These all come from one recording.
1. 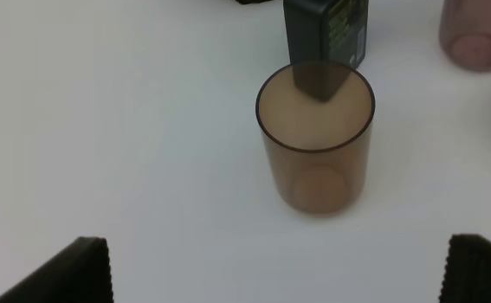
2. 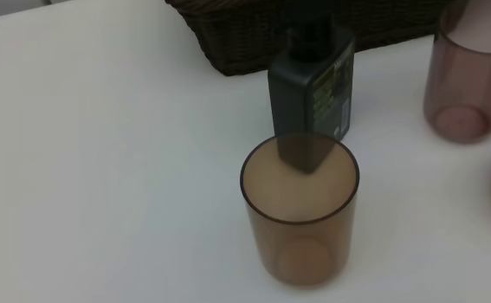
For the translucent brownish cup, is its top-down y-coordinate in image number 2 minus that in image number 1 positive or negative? positive
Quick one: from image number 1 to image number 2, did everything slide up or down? down
